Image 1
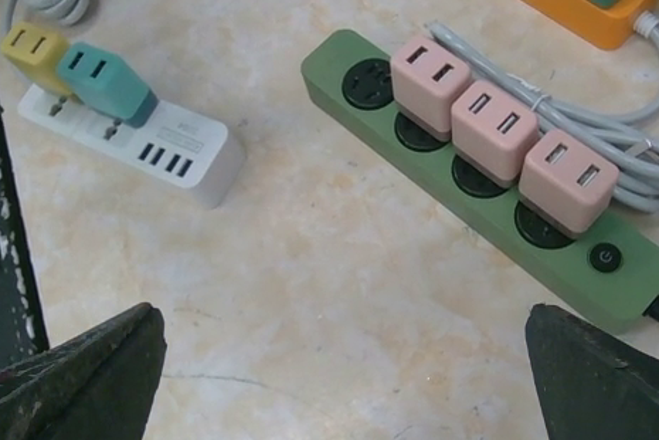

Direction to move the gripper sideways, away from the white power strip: right.
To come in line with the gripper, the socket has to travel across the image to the left.
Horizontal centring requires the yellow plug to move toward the right.
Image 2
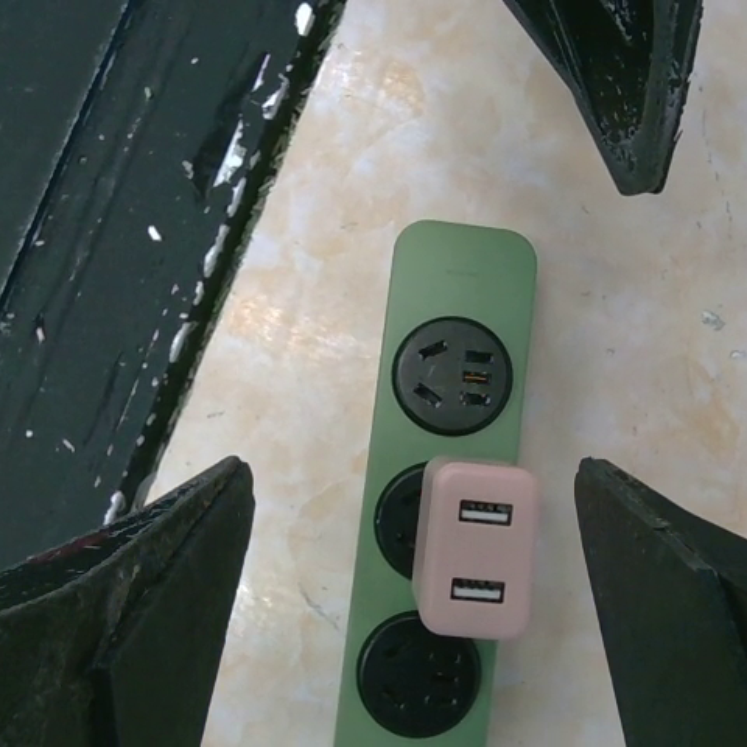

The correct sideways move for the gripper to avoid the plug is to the left.
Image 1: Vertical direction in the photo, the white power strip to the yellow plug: up.
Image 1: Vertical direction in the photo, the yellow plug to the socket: down.
